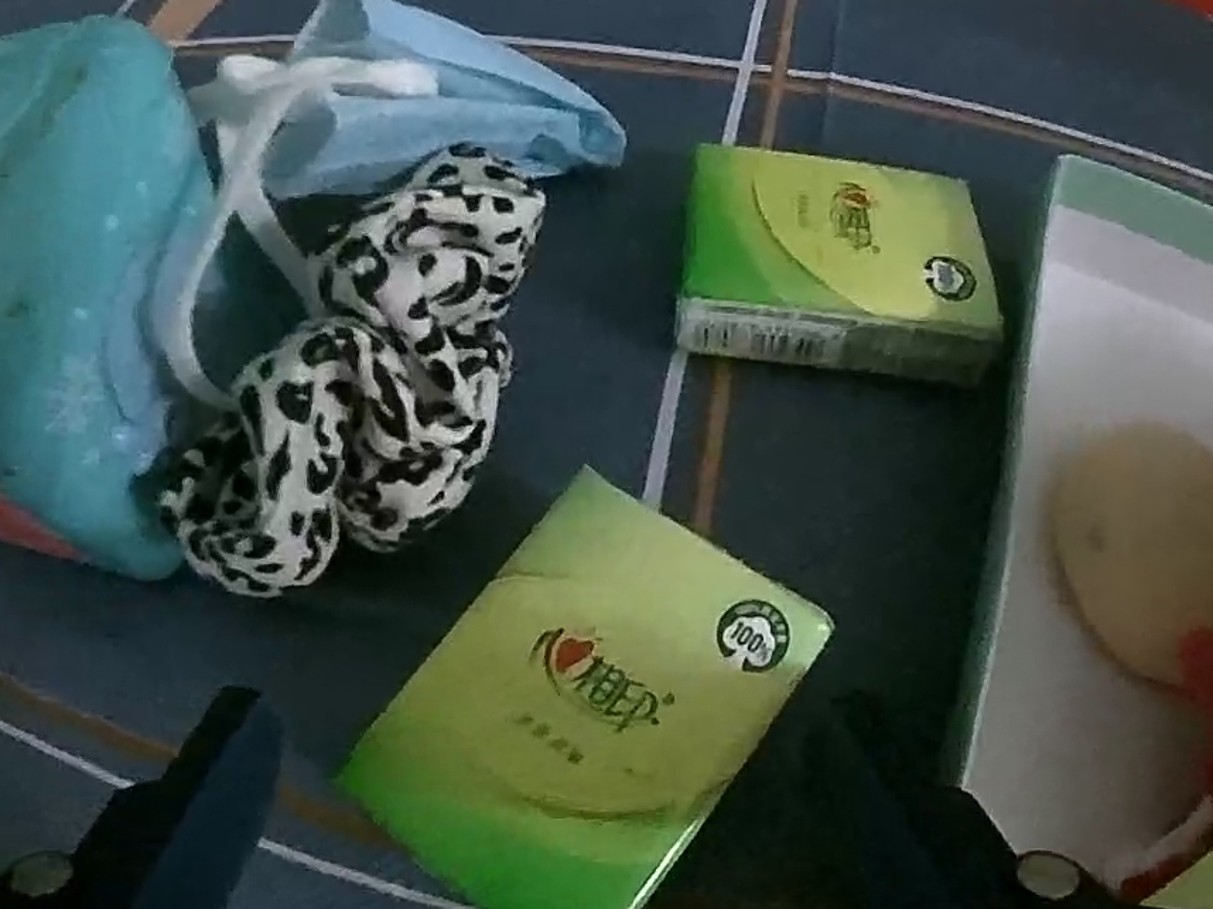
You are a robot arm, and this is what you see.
If the camera photo were rotated 360 degrees, which side of the green tissue pack would the leopard-print scrunchie appear on: left or right? Left
With scissors working up from the picture's bottom, which of the green tissue pack or the leopard-print scrunchie do they reach first? The green tissue pack
To slide the leopard-print scrunchie away from the green tissue pack, which way do I push it, left or right, from the camera's view? Left
With a gradient filter shading the lower part of the frame, which of the green tissue pack or the blue face mask receives heavier shading? The green tissue pack
If the screen darkens row by row starting at the top, which of the blue face mask or the leopard-print scrunchie goes dark first? The blue face mask
